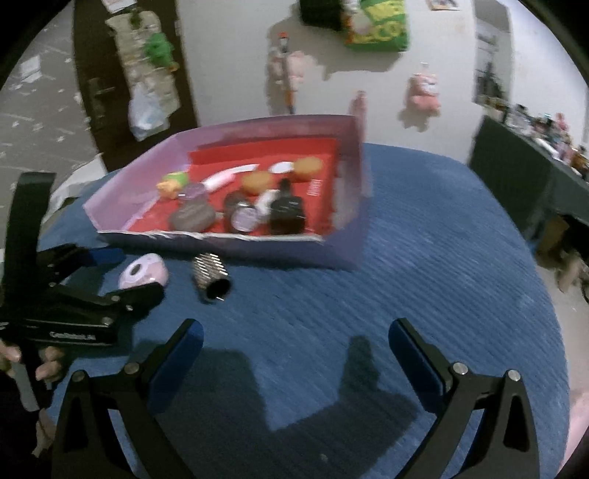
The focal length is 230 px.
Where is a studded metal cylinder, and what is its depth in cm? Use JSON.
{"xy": [211, 276], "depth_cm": 15.0}
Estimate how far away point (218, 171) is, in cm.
31.8
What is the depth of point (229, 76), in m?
1.005
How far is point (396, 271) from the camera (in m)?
0.165
